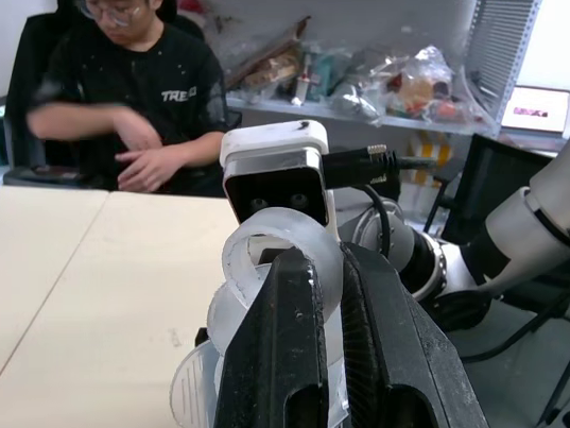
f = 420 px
Looking at this photo, what's the depth of the surface at (360, 288)? Tell me briefly.
Answer:
The surface at (360, 288) sits about 3.1in away.
Need the camera-distance difference: the surface at (93, 22) minus the surface at (56, 297). Tell me briefly.
Answer:
My estimate is 21.3in.
Is the surface at (438, 363) or is the surface at (554, 214) the farther one from the camera? Tell me briefly.
Answer:
The surface at (554, 214) sits farther back.
7in: is the surface at (507, 217) farther than that from the camera? Answer yes or no.
Answer:
Yes
I want to know how far the surface at (135, 152) is from the camera. Tell me briefly.
Answer:
Close to 36.4in.
What distance separates the surface at (135, 152) from the surface at (93, 22)? Tell me briefly.
Answer:
They're about 13.5in apart.
Roughly how far is the surface at (360, 288) from the surface at (438, 363) in the actual scene? Tell me briefly.
Answer:
I get 0.8in.
